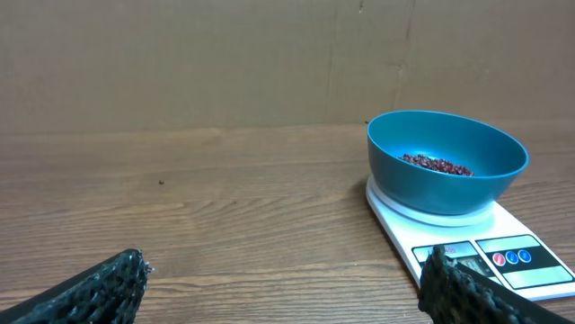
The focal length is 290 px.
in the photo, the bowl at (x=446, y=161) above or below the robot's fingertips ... Above.
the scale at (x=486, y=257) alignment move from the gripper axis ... Right by 19.7 cm, down by 13.9 cm.
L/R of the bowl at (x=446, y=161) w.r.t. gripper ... Right.
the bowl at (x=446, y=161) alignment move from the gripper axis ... Right by 21.6 cm, down by 10.1 cm.
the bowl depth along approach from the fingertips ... 28.6 cm.
